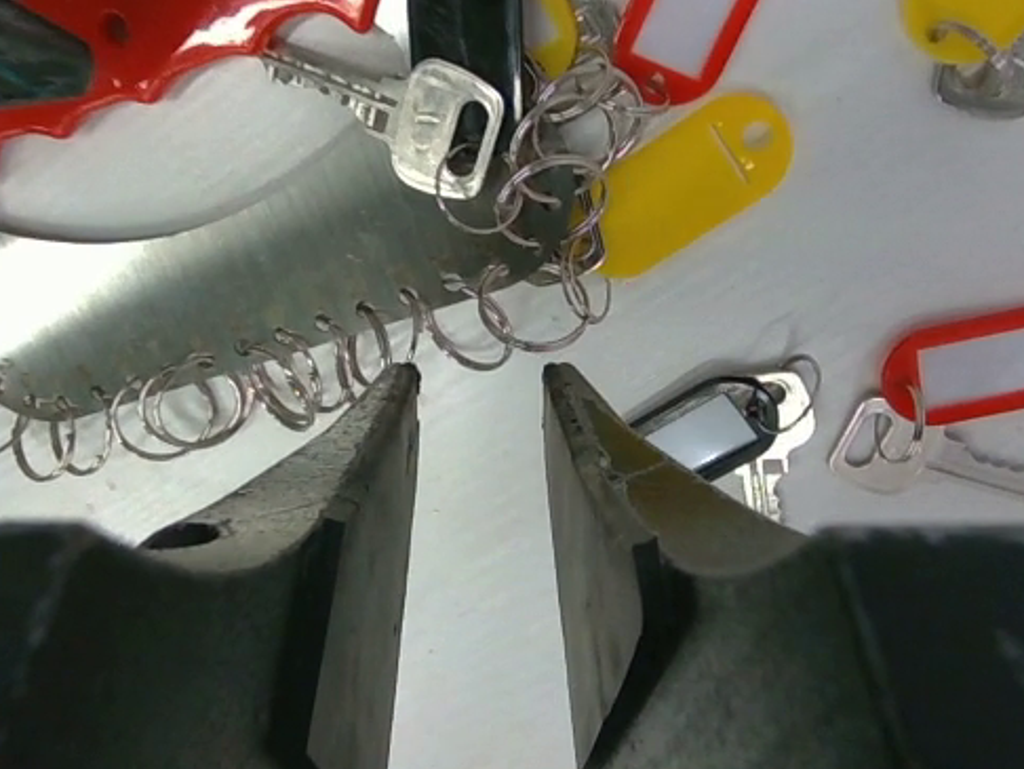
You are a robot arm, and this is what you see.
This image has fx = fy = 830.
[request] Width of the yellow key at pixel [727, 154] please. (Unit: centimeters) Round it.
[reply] 2 centimeters.
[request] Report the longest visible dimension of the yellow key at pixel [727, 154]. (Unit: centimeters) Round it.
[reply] 4 centimeters.
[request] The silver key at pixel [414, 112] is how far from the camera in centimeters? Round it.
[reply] 16 centimeters.
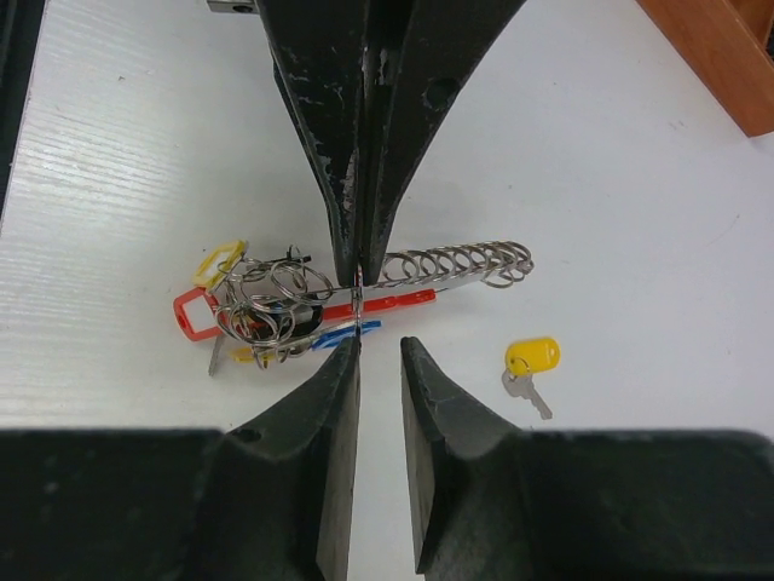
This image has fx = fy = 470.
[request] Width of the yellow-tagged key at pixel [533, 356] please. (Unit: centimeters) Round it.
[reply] 2 centimeters.
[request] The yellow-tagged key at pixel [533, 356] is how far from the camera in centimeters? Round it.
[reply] 32 centimeters.
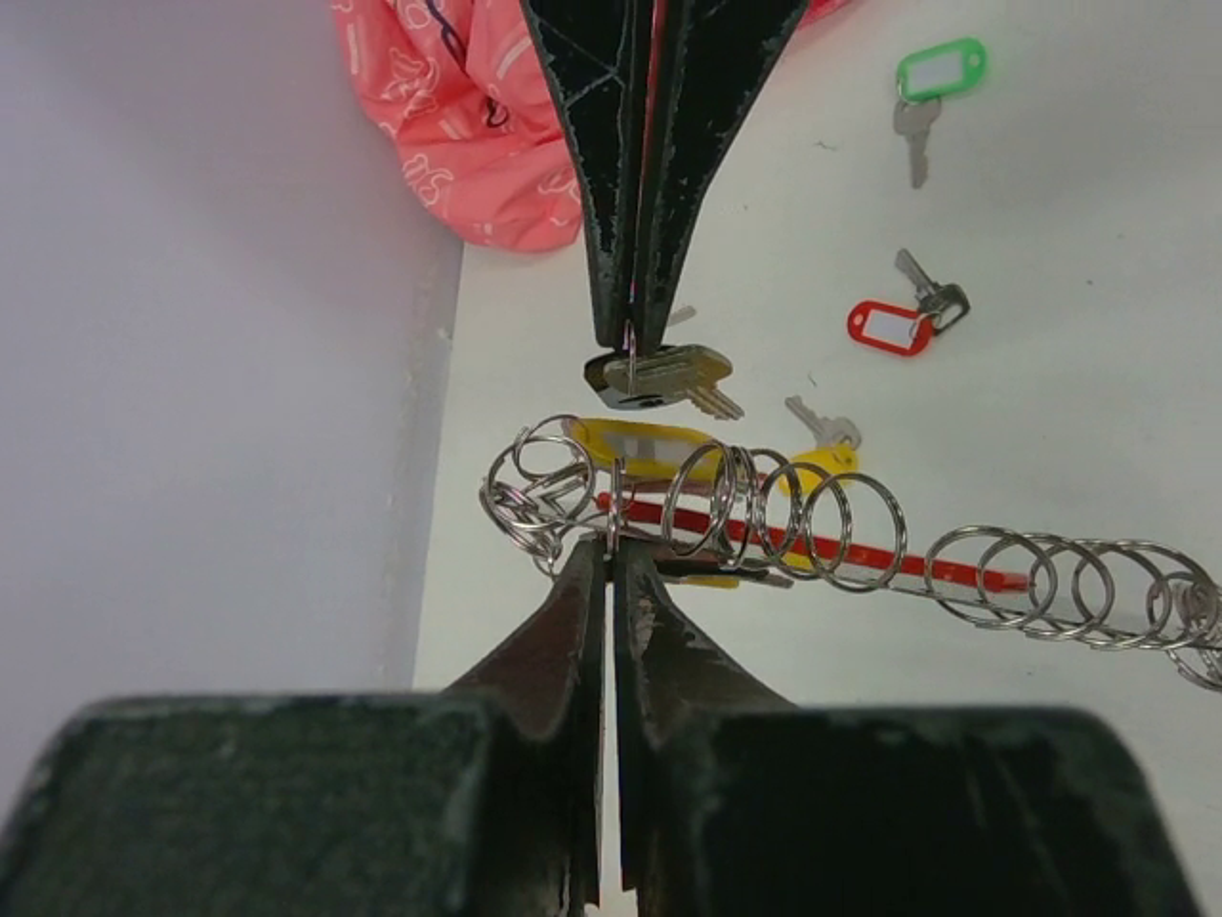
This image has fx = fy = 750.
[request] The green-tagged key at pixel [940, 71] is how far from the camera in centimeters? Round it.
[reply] 37 centimeters.
